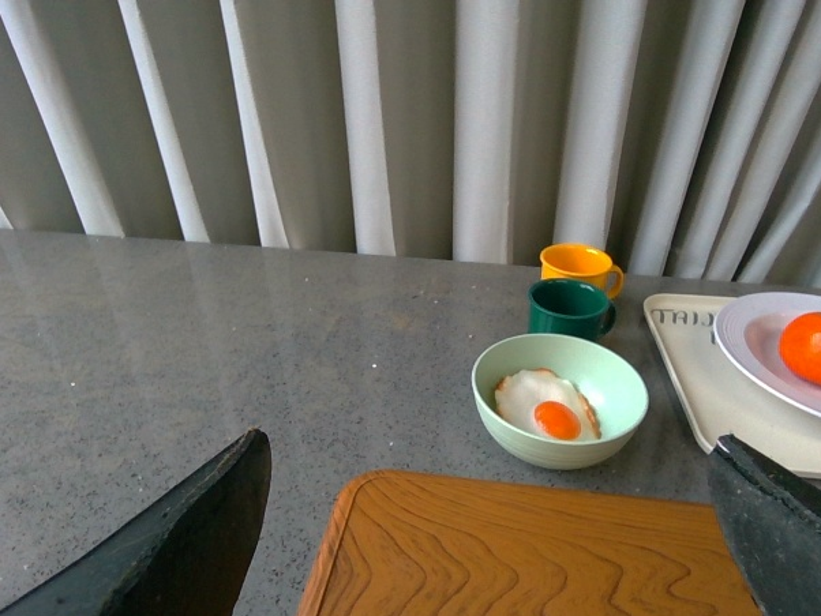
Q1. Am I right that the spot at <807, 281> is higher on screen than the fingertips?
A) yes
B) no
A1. A

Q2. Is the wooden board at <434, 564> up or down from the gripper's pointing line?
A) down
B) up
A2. A

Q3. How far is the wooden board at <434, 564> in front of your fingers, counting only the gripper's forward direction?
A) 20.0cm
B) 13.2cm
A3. B

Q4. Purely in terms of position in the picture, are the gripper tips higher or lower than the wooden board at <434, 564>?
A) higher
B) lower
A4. A

